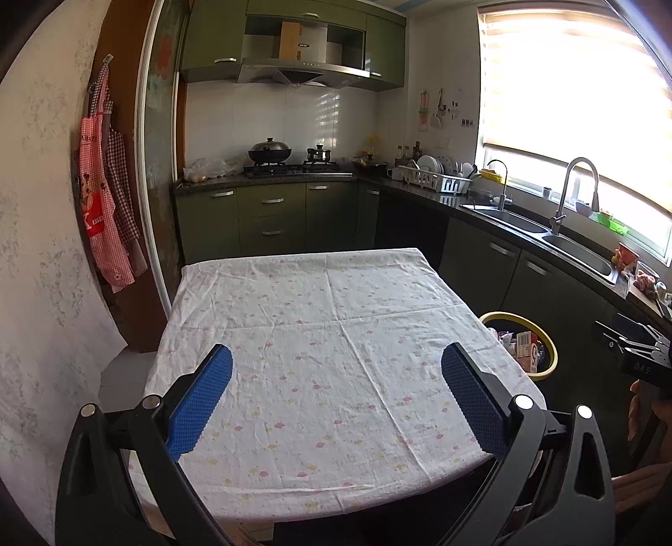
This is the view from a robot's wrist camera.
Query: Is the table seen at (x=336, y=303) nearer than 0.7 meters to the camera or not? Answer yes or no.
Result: yes
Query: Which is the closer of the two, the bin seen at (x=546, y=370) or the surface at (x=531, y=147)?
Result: bin seen at (x=546, y=370)
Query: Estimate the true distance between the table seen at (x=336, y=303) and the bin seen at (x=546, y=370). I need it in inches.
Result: 18.6
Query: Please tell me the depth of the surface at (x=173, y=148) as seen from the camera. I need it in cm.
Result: 131.2
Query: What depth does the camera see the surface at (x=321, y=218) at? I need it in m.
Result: 1.784
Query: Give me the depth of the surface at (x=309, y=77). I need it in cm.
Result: 149.8
